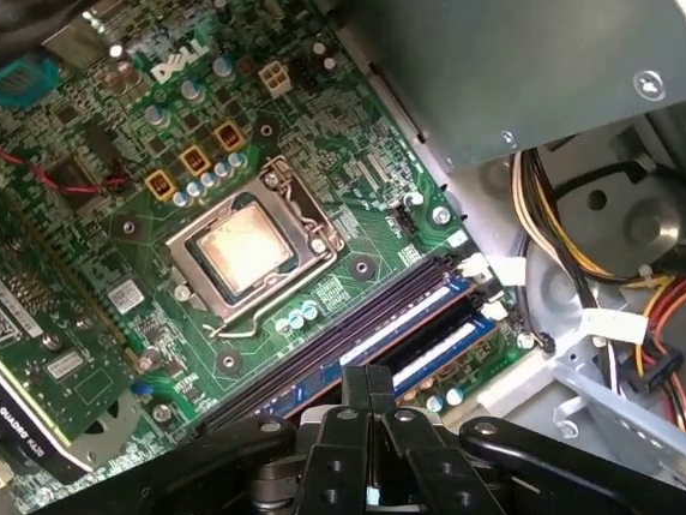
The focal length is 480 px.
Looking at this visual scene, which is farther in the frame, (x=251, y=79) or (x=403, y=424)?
(x=251, y=79)

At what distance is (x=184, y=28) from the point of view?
0.204 meters

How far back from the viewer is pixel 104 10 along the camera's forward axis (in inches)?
7.81

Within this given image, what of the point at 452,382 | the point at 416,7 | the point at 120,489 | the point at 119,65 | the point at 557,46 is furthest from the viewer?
the point at 452,382

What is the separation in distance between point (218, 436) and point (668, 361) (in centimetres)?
20.8

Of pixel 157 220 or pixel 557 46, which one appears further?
pixel 157 220

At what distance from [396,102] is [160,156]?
0.110 metres

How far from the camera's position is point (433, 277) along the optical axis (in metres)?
0.216

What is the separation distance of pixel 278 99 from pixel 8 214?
124 mm

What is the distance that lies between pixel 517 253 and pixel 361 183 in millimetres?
83

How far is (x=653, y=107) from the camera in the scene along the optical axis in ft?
0.307

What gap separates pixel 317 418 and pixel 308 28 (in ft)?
0.545

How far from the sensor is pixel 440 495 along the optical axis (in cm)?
8.2

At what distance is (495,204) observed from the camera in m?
0.232

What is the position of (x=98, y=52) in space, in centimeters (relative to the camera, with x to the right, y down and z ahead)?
(-10.6, -8.9, 20.0)

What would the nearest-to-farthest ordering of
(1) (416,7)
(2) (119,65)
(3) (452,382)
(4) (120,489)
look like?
1. (4) (120,489)
2. (1) (416,7)
3. (2) (119,65)
4. (3) (452,382)

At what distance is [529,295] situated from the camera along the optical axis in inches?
9.37

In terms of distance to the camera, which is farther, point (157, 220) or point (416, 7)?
point (157, 220)

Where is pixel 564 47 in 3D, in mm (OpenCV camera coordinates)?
(48, -46, 104)

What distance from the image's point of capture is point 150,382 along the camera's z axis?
0.707ft

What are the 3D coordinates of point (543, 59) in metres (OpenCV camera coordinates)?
(0.047, -0.047, 0.112)

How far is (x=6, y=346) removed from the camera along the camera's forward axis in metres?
0.145

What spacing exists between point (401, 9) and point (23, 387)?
173 mm
